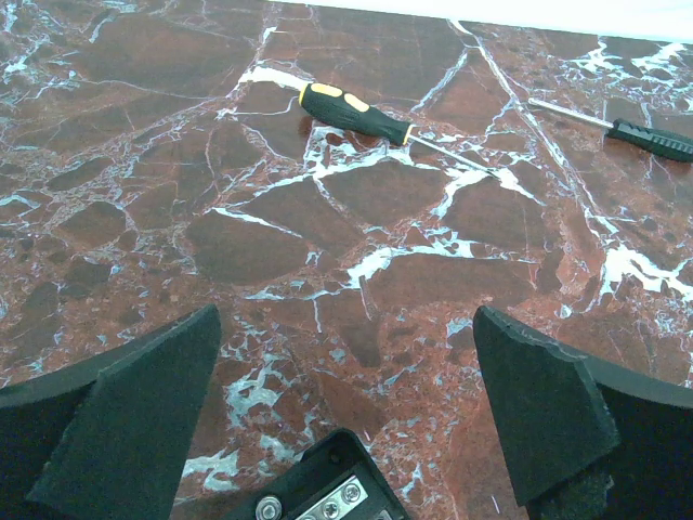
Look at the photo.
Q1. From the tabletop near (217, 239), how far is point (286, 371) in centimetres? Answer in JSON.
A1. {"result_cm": 9.0}

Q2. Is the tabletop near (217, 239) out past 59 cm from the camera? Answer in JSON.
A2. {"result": false}

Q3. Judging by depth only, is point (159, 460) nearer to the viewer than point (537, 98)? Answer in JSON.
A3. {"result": true}

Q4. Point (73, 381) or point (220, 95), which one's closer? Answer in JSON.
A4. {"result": "point (73, 381)"}

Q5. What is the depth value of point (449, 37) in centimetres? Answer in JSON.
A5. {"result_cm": 40.4}

